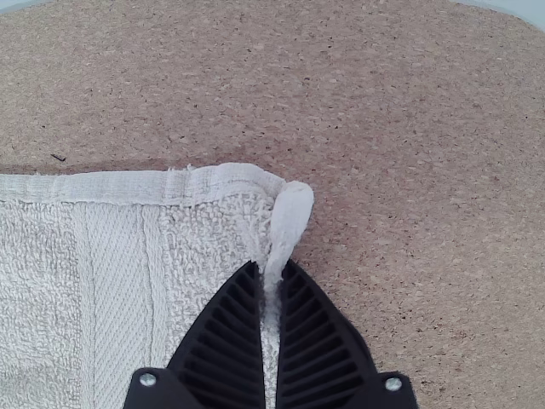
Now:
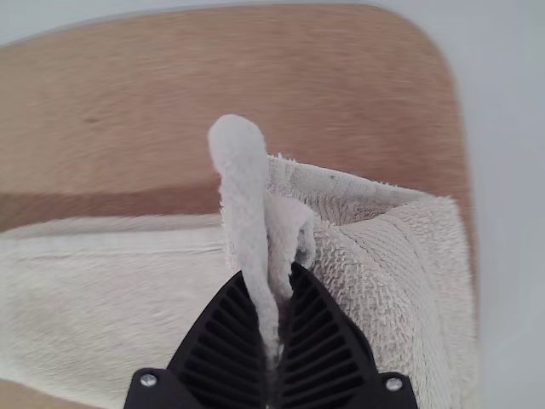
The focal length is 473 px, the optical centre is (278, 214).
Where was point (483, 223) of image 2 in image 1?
out of view
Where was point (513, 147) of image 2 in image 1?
out of view
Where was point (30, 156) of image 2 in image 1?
out of view
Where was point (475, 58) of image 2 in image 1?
out of view
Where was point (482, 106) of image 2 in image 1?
out of view
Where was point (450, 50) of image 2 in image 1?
out of view
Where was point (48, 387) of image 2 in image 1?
out of view
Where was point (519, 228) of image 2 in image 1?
out of view
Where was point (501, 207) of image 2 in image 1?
out of view
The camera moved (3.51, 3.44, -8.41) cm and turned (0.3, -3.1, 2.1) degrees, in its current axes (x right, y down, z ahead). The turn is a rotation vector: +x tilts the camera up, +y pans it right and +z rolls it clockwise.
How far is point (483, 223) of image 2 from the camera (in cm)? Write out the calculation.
Same point in image 1: out of view, so can't triangulate
Depth by eye ≈ 20.2 cm
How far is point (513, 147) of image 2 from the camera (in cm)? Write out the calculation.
Same point in image 1: out of view, so can't triangulate
Depth by eye ≈ 20.2 cm
